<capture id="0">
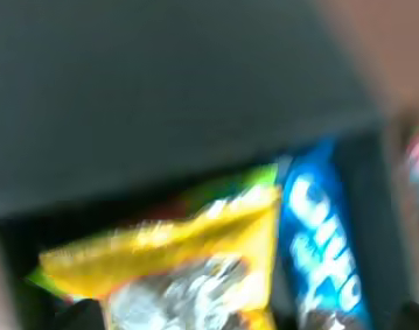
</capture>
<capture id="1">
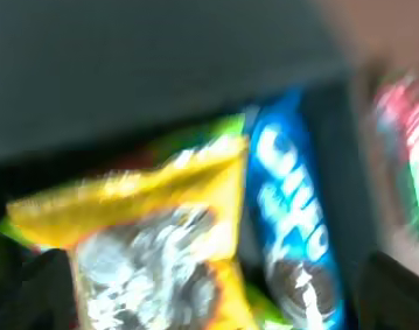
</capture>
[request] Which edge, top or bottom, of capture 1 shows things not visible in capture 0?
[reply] Bottom
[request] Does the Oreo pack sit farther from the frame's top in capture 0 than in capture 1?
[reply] Yes
